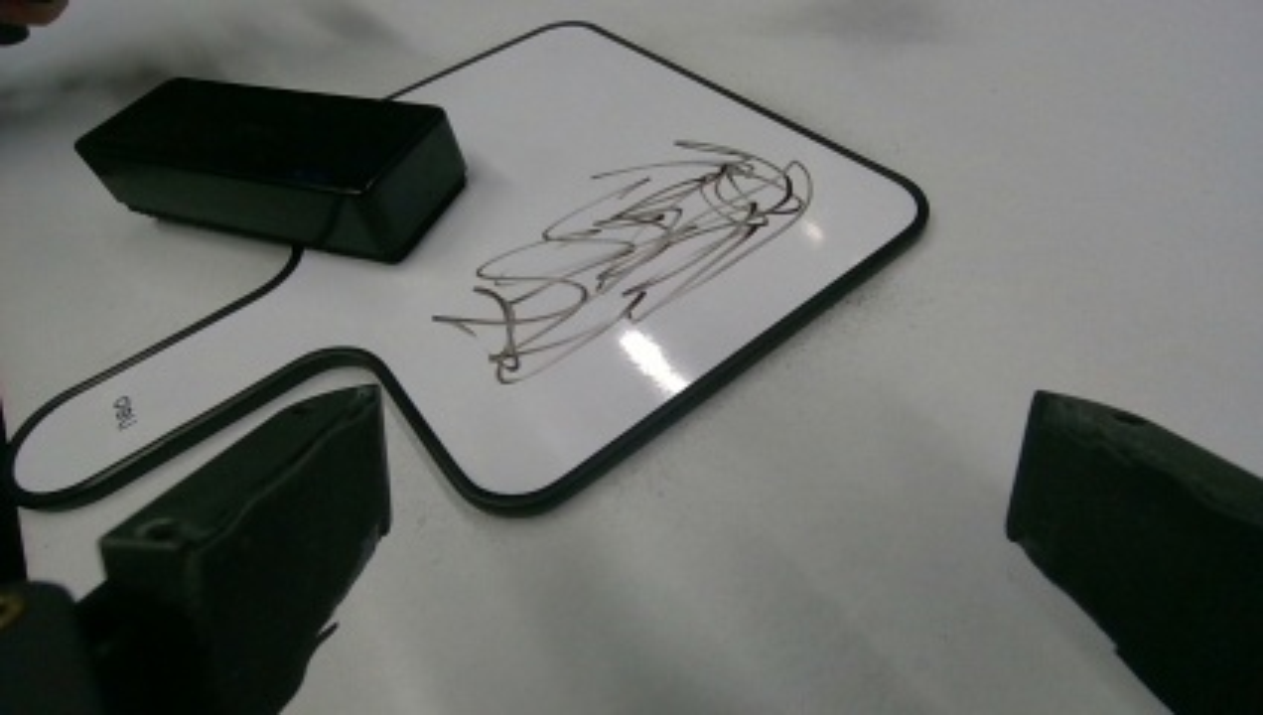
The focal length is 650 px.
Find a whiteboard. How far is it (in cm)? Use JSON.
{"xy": [659, 227], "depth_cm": 20.1}
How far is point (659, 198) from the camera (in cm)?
21.0
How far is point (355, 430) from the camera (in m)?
0.07
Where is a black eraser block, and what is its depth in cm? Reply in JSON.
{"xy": [326, 171], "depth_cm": 19.0}
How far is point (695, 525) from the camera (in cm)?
14.4
